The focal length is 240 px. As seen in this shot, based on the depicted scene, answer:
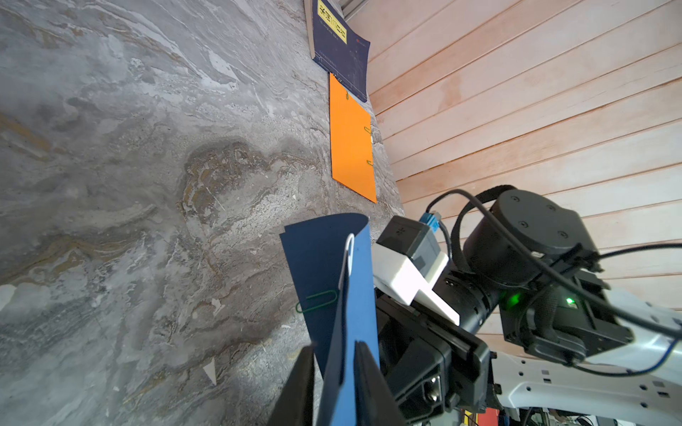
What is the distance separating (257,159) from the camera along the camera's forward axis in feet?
0.933

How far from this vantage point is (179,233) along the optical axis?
203mm

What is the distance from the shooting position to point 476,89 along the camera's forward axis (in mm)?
538

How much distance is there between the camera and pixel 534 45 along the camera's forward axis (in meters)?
0.473

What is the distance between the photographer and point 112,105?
0.185 metres

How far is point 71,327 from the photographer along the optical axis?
14.6cm

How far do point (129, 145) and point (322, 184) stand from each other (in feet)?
0.759

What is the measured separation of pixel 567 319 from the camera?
0.707ft

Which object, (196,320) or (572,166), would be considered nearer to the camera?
(196,320)

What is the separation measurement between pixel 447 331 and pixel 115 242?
253mm

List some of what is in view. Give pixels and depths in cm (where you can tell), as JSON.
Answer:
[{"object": "silvery paperclip", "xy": [346, 258]}, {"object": "raised sheet", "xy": [355, 294], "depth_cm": 10.9}, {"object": "green paperclip", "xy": [317, 301]}]

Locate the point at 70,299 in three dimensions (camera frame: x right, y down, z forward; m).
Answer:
(-0.164, 0.047, 0.148)

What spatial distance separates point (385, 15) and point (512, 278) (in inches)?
25.25

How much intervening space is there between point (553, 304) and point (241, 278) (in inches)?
11.28

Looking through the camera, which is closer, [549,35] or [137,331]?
[137,331]

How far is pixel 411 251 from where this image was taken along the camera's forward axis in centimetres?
15.0

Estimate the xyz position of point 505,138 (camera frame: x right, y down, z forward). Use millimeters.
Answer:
(386, -167, 538)

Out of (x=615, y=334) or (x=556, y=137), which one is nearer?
(x=615, y=334)
